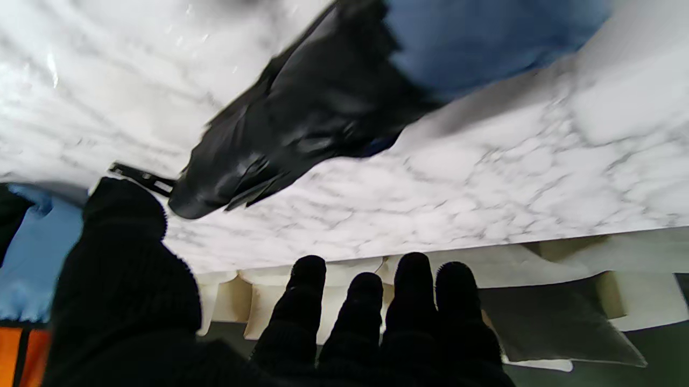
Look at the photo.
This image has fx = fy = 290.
distance from pixel (x=590, y=186) to the umbrella near (x=302, y=123) is roughly 27 centimetres
The distance between the lens and the umbrella near (x=302, y=123) is 11 centimetres.
The range from the camera to pixel (x=310, y=252) is 48 centimetres.
When pixel (x=468, y=109) and pixel (x=506, y=269) are compared by distance to the camera, the closer is pixel (x=468, y=109).
In camera coordinates, pixel (x=656, y=212) has a depth of 31 centimetres.
